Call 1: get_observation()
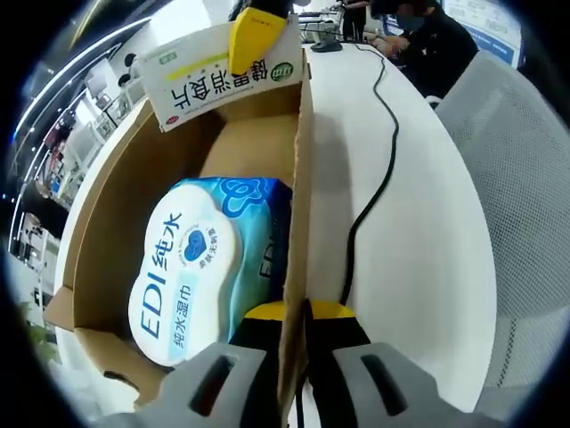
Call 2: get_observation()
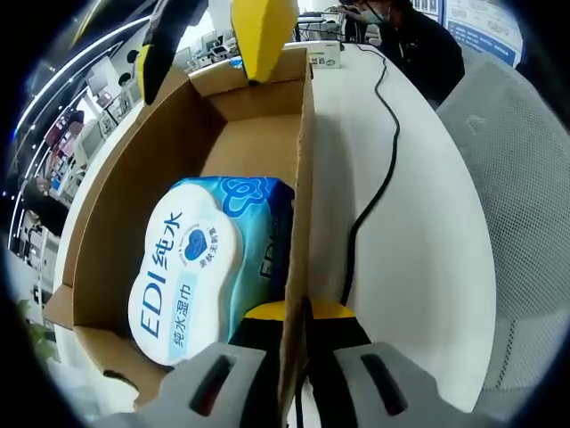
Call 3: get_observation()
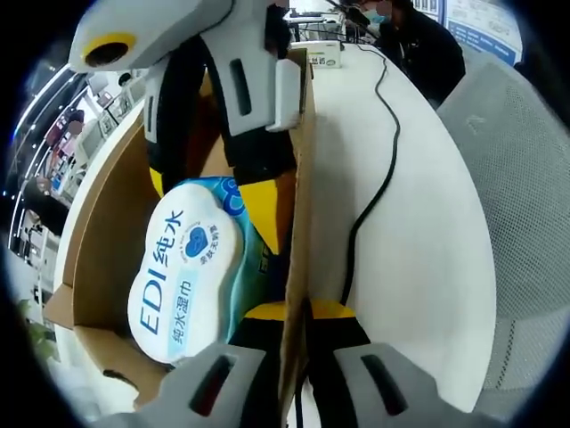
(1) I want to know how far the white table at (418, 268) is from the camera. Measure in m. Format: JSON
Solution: {"estimate_m": 0.117}
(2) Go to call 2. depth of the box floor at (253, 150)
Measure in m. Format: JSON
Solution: {"estimate_m": 0.193}
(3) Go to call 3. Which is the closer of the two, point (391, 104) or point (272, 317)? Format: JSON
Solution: {"estimate": "point (272, 317)"}
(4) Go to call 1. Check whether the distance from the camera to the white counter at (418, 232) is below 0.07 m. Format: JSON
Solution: {"estimate": false}
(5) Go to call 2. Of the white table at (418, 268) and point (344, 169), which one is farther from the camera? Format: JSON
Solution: {"estimate": "point (344, 169)"}
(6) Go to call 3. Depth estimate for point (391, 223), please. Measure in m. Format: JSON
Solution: {"estimate_m": 0.136}
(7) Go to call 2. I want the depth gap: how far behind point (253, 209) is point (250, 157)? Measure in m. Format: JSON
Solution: {"estimate_m": 0.090}
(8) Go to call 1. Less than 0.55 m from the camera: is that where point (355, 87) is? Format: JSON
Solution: {"estimate": true}
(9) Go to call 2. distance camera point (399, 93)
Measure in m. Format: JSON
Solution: {"estimate_m": 0.226}
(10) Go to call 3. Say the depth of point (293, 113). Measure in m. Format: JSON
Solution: {"estimate_m": 0.063}
